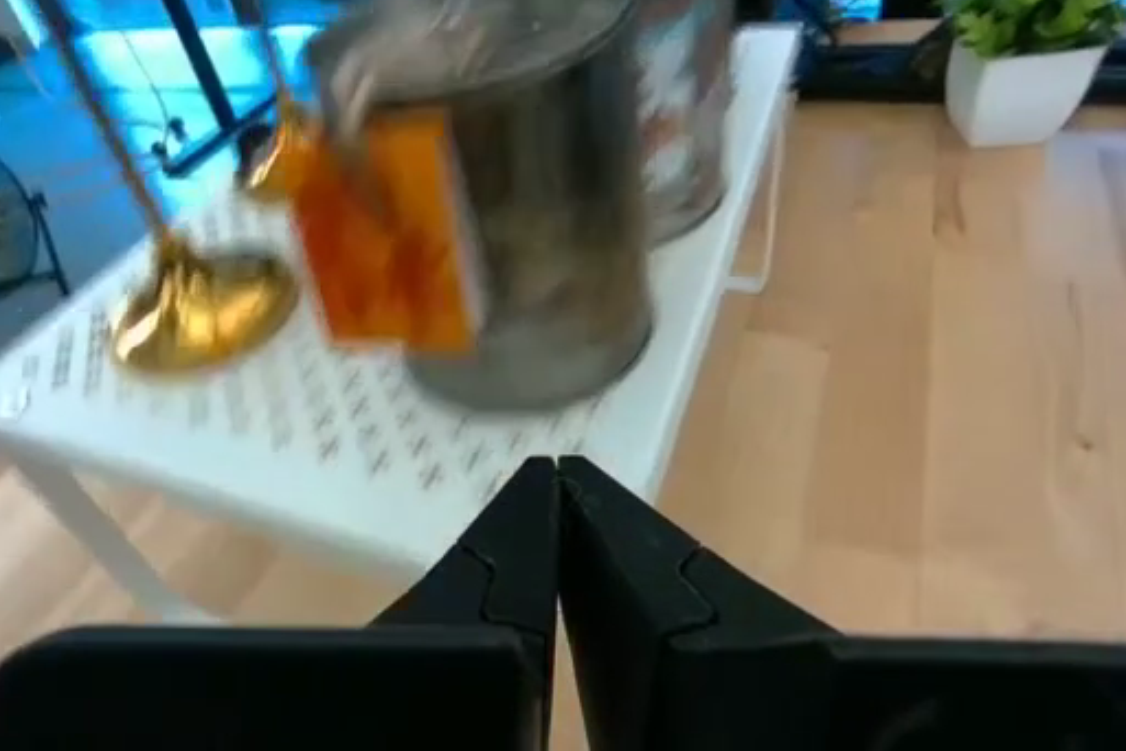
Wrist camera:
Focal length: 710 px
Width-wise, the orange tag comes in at 3.3 centimetres.
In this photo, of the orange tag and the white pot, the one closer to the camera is the orange tag.
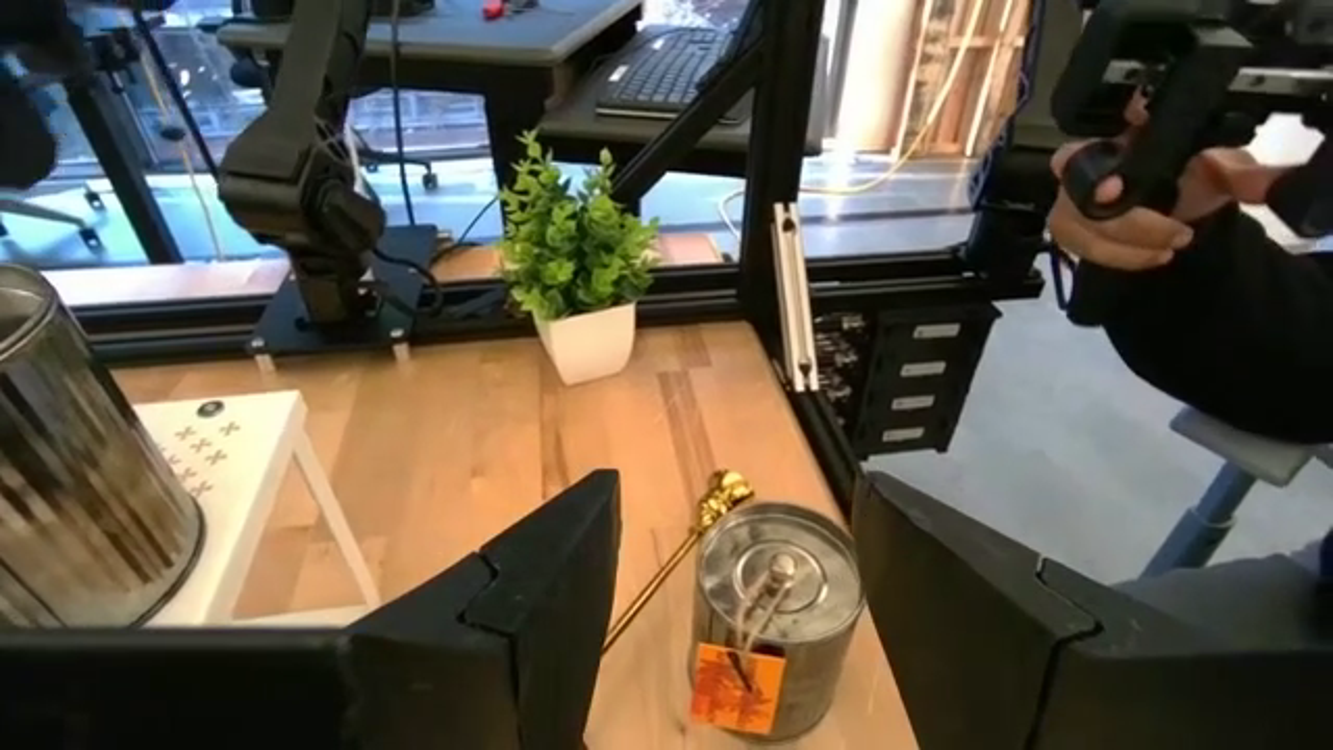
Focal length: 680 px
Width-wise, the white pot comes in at 6.7 centimetres.
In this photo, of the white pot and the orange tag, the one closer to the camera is the orange tag.
